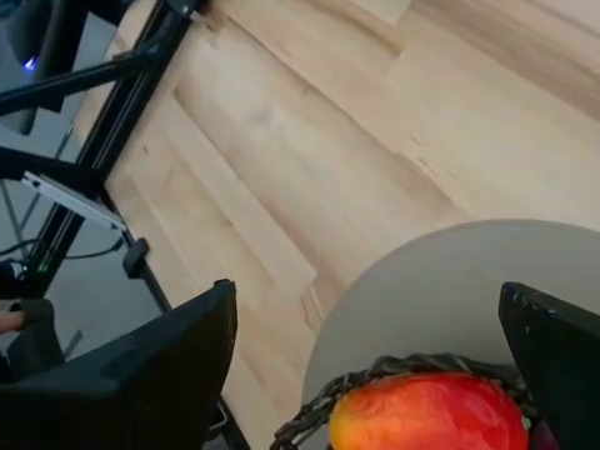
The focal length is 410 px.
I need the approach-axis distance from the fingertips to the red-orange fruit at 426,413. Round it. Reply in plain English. 7 centimeters more.
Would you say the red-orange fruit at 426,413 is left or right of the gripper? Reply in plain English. Right, that's it.
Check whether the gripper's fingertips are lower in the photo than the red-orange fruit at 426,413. No.
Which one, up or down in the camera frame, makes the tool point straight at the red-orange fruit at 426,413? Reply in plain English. Move down in the image.
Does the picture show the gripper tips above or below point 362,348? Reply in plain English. In the picture, the gripper tips are above point 362,348.
